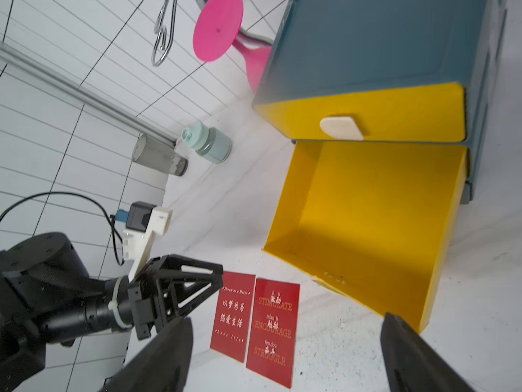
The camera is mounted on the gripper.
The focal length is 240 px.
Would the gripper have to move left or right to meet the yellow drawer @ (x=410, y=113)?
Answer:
right
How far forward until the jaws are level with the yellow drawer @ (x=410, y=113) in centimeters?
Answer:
12 centimeters
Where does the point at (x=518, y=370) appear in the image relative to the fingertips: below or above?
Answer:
below
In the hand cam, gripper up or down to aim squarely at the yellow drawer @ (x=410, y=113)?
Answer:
up
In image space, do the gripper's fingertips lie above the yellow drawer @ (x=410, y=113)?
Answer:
no
